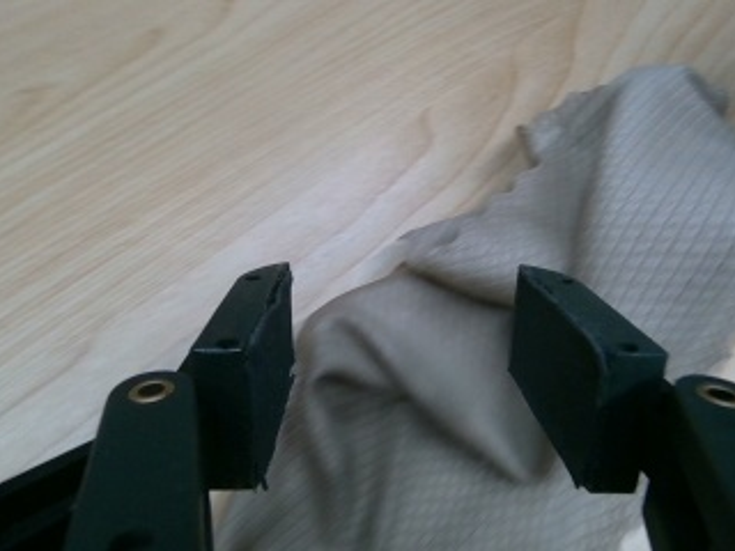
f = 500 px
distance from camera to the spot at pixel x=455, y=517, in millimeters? 94 mm
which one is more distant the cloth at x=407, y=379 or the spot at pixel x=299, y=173 the spot at pixel x=299, y=173
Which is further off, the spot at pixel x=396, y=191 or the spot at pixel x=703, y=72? the spot at pixel x=703, y=72
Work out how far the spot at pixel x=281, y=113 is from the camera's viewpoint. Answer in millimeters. 175 mm
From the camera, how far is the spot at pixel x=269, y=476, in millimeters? 121 mm
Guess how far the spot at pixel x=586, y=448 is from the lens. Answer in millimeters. 69 mm
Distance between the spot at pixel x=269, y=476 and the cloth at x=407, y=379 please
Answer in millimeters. 47 mm
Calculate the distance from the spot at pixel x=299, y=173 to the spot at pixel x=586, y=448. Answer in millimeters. 123 mm
